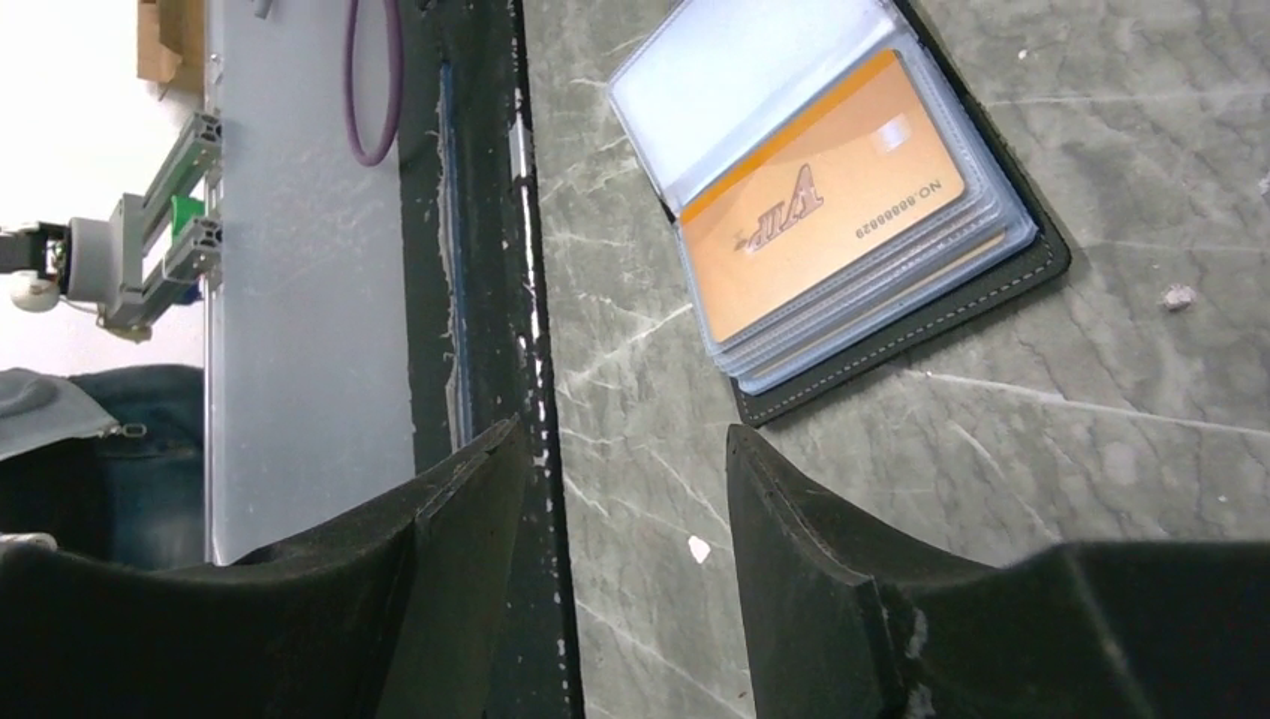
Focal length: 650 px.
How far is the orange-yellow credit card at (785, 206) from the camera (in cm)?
19.4
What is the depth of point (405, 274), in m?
0.390
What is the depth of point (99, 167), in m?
2.091
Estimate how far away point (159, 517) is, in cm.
82.9
